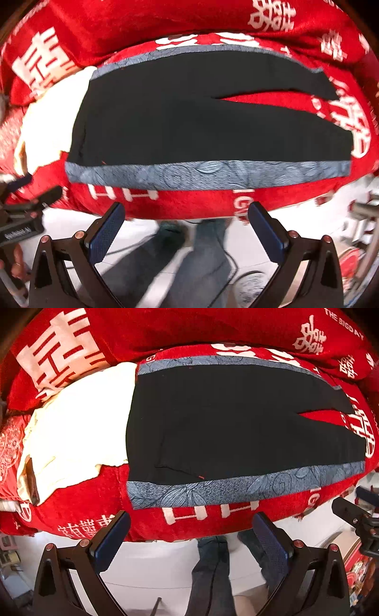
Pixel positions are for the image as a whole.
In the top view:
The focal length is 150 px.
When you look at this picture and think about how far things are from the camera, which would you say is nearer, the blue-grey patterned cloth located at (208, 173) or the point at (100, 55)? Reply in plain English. Comparing how far the blue-grey patterned cloth located at (208, 173) and the point at (100, 55) are from the camera, the nearer is the blue-grey patterned cloth located at (208, 173).
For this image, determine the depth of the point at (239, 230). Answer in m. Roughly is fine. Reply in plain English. The depth of the point at (239, 230) is 0.68 m.
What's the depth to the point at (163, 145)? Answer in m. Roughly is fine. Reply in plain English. The photo places the point at (163, 145) at a depth of 0.26 m.
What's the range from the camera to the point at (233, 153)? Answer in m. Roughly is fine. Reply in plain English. Relative to the camera, the point at (233, 153) sits at a depth of 0.25 m.
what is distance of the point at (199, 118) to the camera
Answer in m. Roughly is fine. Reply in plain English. The point at (199, 118) is at a depth of 0.26 m.
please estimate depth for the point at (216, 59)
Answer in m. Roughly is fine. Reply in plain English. The z-distance from the camera to the point at (216, 59) is 0.28 m.
